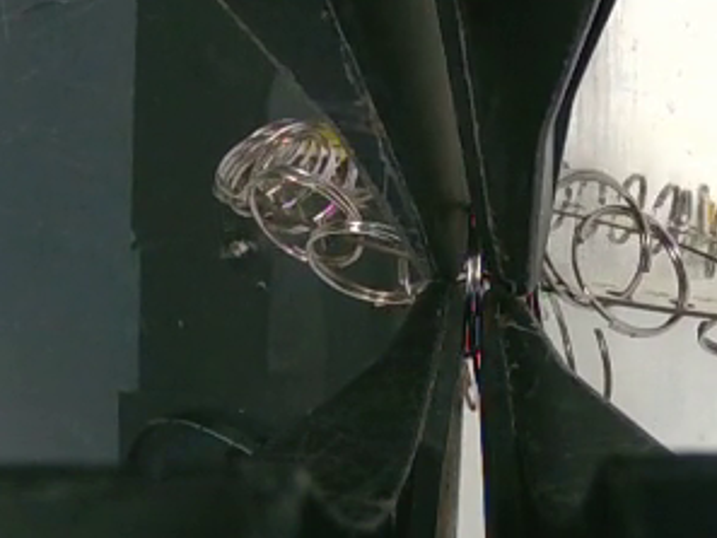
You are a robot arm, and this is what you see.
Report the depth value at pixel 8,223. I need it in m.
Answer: around 0.471 metres
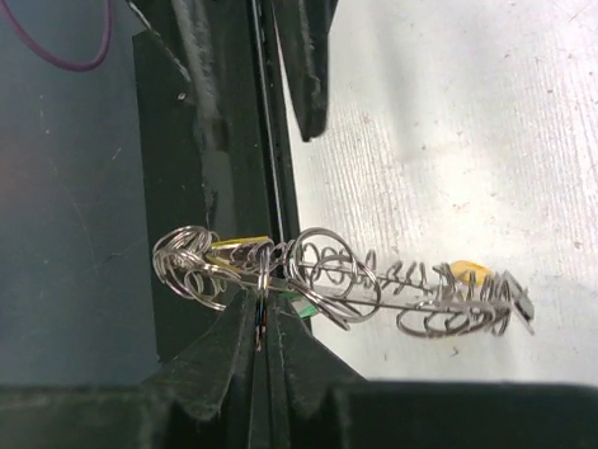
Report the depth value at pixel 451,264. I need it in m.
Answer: around 0.361 metres
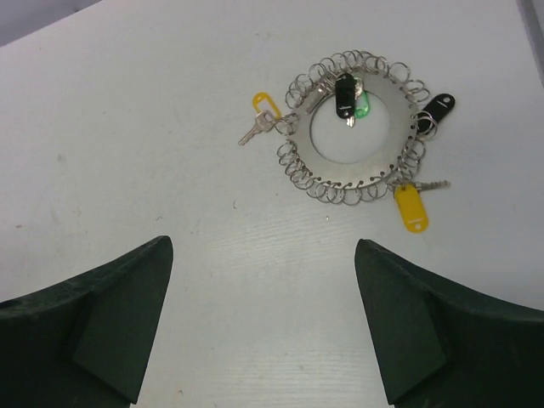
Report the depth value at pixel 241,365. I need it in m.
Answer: around 0.363 metres
